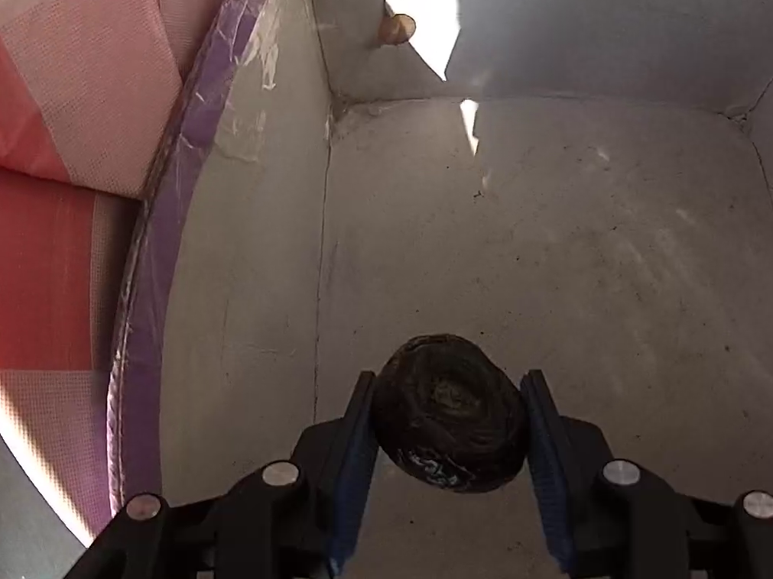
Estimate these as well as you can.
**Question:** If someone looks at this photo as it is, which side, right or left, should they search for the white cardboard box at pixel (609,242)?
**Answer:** right

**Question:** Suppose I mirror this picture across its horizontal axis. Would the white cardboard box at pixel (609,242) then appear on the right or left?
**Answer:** right

